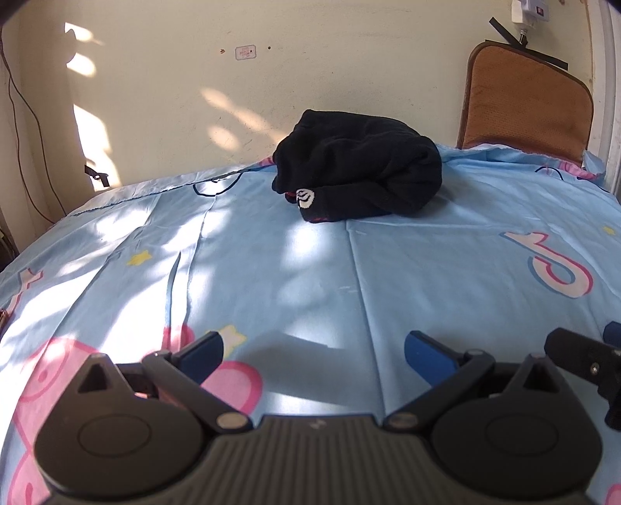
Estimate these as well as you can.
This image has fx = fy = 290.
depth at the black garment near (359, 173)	10.5 inches.
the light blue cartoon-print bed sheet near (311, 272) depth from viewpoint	8.6 inches.
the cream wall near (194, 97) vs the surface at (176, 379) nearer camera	The surface at (176, 379).
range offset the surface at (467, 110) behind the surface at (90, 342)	9.3 inches.
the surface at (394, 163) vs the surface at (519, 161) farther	The surface at (519, 161).
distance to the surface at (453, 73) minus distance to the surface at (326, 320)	7.5 inches.
